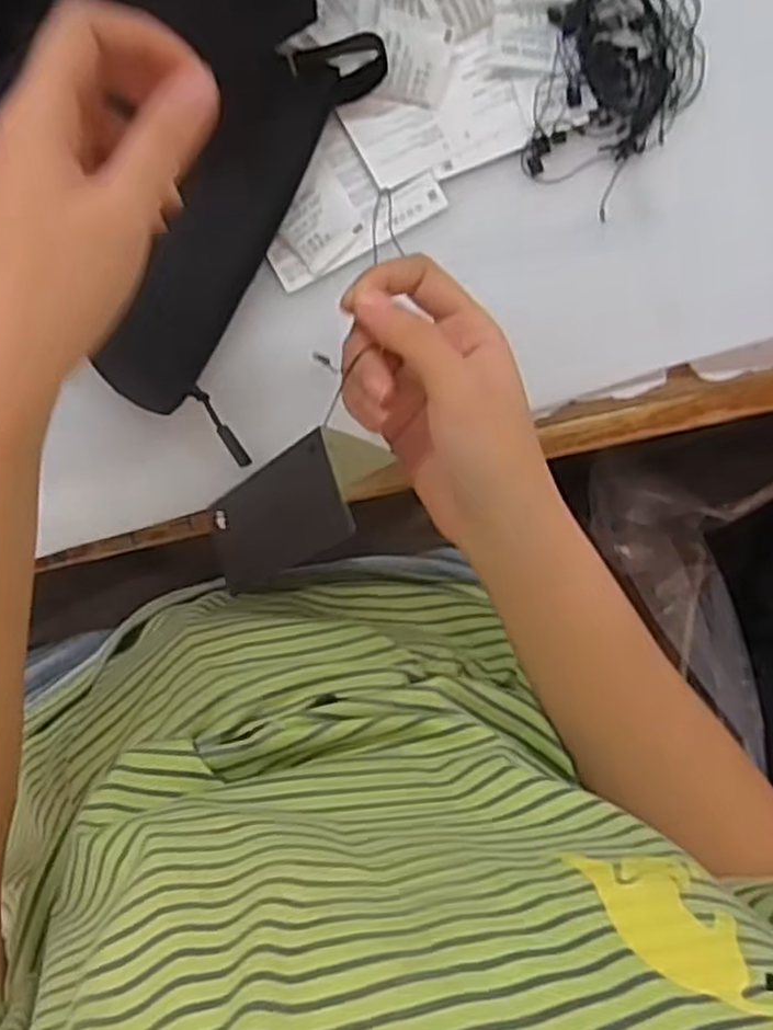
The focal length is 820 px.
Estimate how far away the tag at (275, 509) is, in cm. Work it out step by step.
Opposite edges: (216, 548), (337, 480)
Physical span ≈ 6.4 cm
Apparent span = √((337 - 216)² + (548 - 480)²) = 139 px
Depth = focal length × physical span / apparent span = 820 × 6.4 / 139 = 37.8 cm
